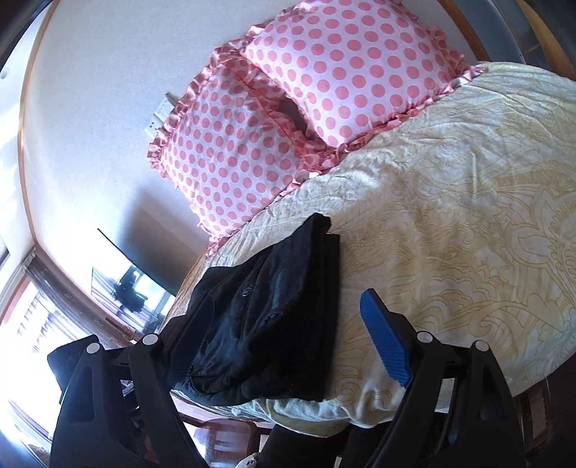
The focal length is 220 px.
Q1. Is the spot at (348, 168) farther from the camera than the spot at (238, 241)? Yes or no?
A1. No.

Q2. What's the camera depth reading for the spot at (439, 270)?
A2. 13.8 cm.

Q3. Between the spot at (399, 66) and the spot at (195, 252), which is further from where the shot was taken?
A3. The spot at (195, 252).

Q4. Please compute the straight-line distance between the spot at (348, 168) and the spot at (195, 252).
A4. 83.2 cm.

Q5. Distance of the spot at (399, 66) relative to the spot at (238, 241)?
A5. 57.1 cm.

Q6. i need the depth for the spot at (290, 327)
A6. 16.0 cm.

